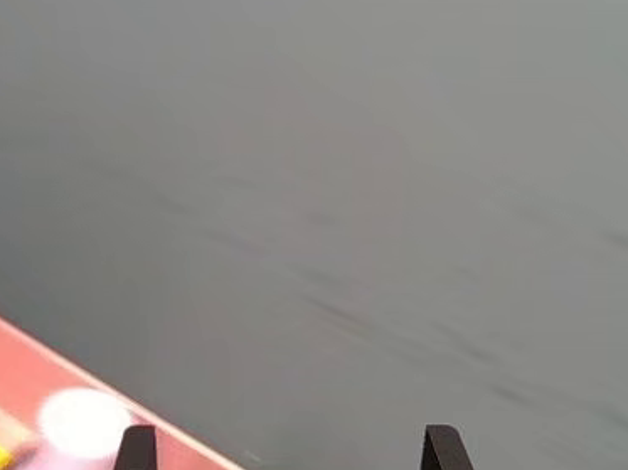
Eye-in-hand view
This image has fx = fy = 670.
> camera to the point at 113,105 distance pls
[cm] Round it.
About 50 centimeters.
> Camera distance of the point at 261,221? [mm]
The camera is 474 millimeters from the point at 261,221.
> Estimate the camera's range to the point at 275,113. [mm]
The point at 275,113 sits about 452 millimeters away.
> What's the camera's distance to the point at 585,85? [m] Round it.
I'd estimate 0.38 meters.
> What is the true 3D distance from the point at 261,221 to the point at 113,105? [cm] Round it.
15 centimeters or so.
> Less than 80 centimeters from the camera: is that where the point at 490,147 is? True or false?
True
